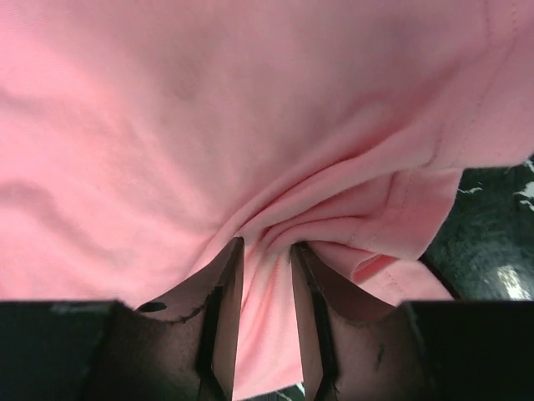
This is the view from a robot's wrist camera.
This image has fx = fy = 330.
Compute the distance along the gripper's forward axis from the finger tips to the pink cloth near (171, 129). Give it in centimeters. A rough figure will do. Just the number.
4
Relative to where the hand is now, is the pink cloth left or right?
left
